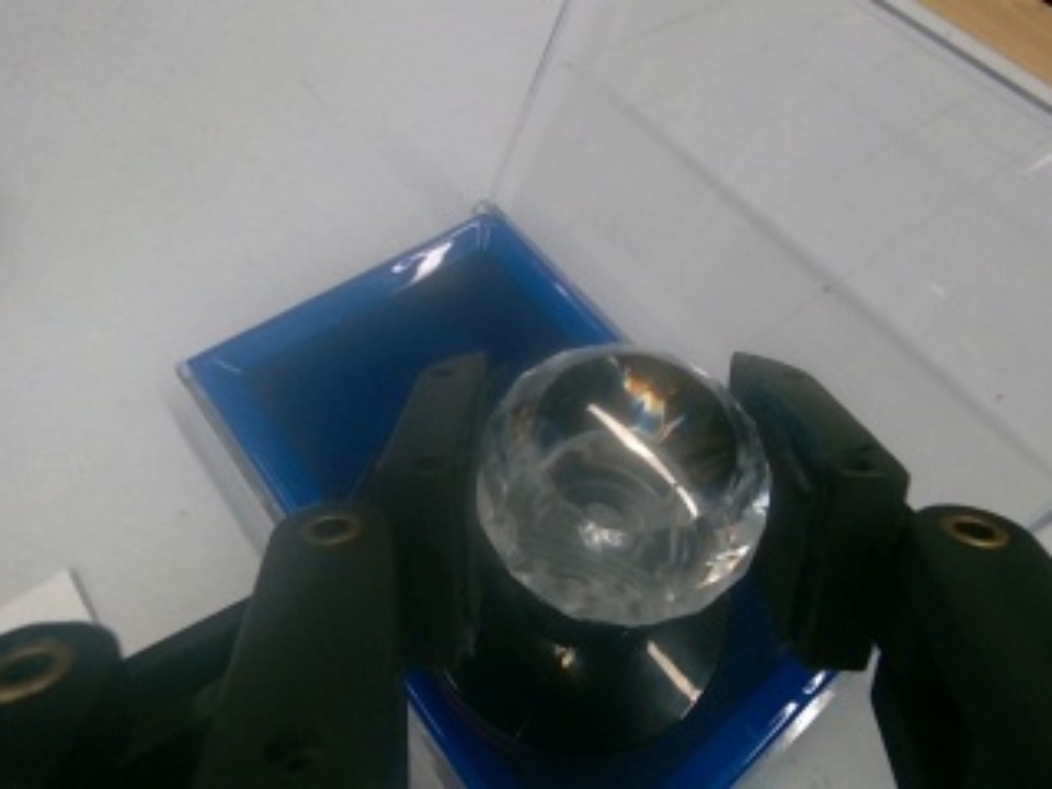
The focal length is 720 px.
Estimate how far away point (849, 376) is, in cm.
19.0
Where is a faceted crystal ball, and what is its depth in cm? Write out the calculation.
Position in the image: (655, 429)
Edge pixels: (482, 466), (768, 506)
Span in the image = sqrt((768 - 482)**2 + (506 - 466)**2) = 289 px
Real span ~ 3.4 cm
Distance = focal length * real span / span in the image = 720 * 3.4 / 289 = 8.5 cm
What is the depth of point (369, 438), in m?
0.15
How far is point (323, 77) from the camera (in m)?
0.23
